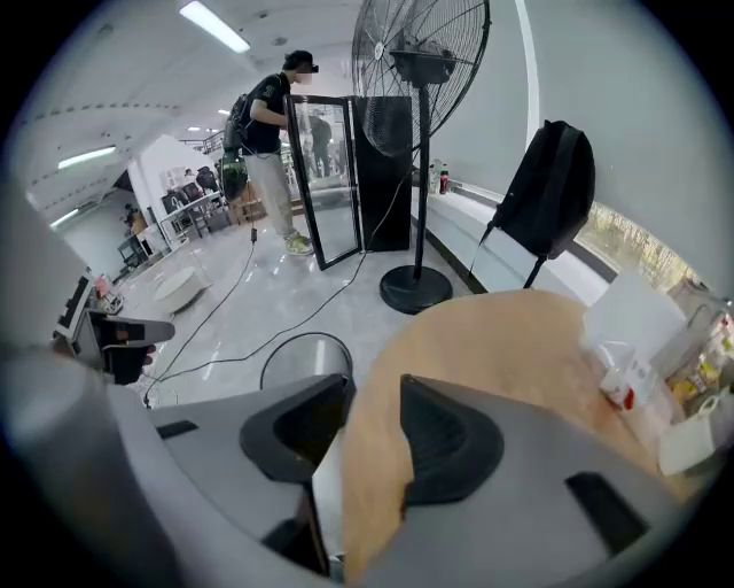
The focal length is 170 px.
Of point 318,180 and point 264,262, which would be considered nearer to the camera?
point 318,180

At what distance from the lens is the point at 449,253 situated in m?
1.132

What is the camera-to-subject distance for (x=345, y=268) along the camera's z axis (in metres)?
1.214

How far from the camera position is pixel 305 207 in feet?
2.894

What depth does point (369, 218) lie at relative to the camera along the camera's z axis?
117.9 centimetres

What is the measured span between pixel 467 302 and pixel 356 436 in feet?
0.776

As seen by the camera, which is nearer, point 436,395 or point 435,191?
point 436,395

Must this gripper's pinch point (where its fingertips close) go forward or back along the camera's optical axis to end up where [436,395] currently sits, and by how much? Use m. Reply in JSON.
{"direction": "back", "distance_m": 0.029}

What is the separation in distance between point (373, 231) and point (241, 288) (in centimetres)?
108.9

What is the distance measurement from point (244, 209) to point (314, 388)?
13.593 ft

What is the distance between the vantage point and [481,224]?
0.730 m

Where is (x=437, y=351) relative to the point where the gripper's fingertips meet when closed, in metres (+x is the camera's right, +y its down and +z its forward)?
(0.088, 0.019, 0.091)

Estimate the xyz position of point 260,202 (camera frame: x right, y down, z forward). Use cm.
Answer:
(-214.2, -175.9, 285.5)

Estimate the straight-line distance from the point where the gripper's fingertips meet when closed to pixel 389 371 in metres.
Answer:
0.092

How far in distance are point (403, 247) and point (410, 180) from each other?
49.7cm

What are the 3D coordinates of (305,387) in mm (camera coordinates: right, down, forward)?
(-34, 50, 83)

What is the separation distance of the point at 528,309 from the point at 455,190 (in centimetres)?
148.7

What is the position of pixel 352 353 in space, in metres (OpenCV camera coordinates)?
(-0.075, 0.252, 0.704)

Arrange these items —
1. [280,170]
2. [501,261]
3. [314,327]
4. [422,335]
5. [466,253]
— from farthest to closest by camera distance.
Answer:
[280,170] > [466,253] > [314,327] > [501,261] > [422,335]

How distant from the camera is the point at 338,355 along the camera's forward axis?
43.0 cm

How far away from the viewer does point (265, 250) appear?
163.2 centimetres

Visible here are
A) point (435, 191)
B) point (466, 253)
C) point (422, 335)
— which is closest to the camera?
point (422, 335)

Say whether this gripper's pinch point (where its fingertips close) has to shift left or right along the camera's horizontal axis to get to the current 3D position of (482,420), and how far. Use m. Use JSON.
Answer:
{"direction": "right", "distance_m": 0.050}

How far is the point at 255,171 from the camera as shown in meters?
0.955

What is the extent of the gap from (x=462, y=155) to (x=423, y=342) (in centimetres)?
140.6

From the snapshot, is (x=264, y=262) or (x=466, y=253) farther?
(x=264, y=262)

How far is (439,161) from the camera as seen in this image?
1.159m
